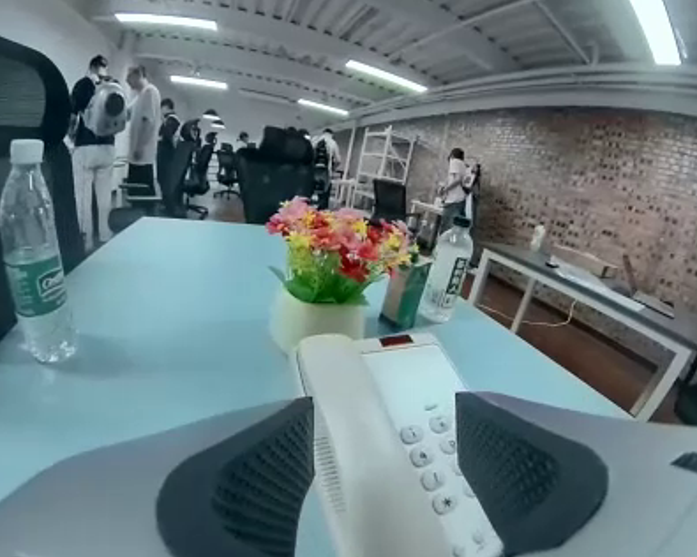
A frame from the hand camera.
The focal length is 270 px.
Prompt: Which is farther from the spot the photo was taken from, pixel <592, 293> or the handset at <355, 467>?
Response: My answer is pixel <592, 293>.

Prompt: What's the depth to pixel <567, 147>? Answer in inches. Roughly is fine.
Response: Roughly 86 in.

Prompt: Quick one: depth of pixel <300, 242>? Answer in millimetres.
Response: Its depth is about 259 mm.

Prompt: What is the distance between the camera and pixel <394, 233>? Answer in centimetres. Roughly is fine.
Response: Roughly 31 cm.

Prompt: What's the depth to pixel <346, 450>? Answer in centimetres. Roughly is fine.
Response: 15 cm, roughly.

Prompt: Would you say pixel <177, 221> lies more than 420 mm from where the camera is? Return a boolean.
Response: True

